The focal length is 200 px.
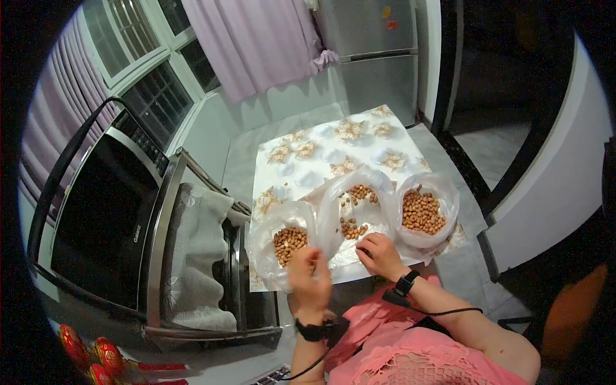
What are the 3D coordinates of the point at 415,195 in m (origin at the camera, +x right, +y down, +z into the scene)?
(0.274, 0.020, 0.513)

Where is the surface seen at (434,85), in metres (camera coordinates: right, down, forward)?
(0.786, -0.702, 1.032)

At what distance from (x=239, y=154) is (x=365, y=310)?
1768mm

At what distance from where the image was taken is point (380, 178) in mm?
426

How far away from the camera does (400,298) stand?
0.393 metres

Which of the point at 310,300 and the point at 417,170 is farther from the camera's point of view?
the point at 417,170

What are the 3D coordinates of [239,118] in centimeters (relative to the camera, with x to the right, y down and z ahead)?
(-77.8, -69.0, 173.4)

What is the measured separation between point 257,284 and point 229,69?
1.595 meters

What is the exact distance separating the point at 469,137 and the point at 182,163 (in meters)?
1.670

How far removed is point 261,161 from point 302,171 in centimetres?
20.3

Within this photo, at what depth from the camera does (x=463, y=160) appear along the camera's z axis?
110.4 cm

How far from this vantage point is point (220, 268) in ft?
2.157

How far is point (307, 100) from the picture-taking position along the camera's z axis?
1.704 m

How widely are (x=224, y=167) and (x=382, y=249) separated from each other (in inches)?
71.01

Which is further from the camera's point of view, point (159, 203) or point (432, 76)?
point (432, 76)

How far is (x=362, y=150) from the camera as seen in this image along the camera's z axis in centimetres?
66.8

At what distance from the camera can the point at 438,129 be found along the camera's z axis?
125.0 cm

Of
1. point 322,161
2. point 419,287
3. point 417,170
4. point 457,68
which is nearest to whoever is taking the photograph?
point 419,287

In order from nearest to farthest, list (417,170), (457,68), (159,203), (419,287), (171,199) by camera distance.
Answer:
(419,287) < (159,203) < (171,199) < (417,170) < (457,68)

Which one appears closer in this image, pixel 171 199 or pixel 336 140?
pixel 171 199

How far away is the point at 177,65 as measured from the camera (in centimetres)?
113.6

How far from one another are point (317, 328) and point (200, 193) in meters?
0.582

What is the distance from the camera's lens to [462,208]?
0.978m
